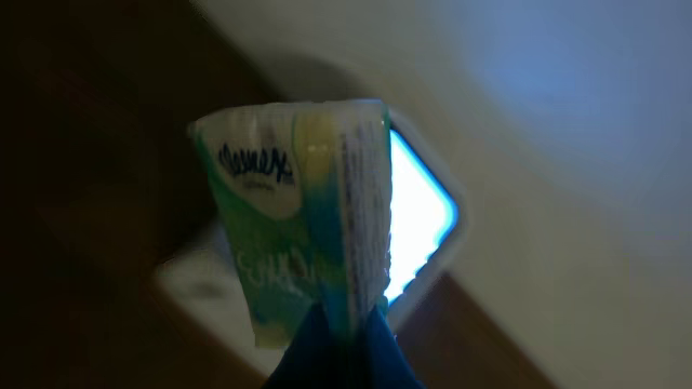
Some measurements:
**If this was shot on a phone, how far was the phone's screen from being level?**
38°

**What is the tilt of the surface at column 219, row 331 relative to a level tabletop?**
0°

